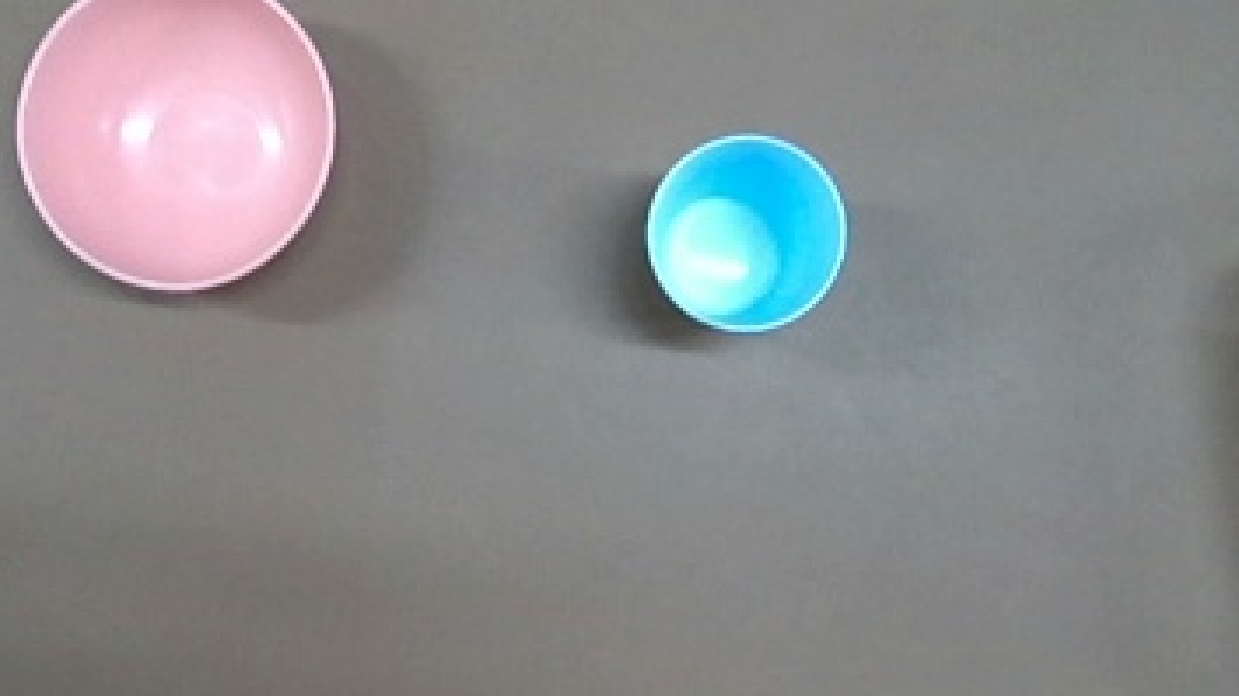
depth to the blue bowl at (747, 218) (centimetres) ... 58.9
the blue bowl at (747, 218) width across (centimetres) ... 8.2
